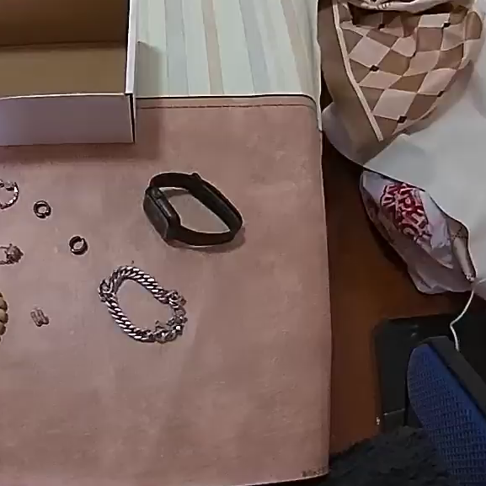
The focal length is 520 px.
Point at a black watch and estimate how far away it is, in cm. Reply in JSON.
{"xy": [159, 210], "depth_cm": 38.3}
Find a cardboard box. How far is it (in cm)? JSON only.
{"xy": [14, 66], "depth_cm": 46.6}
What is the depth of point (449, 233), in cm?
70.6
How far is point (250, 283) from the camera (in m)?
0.390
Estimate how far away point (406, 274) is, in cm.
85.6
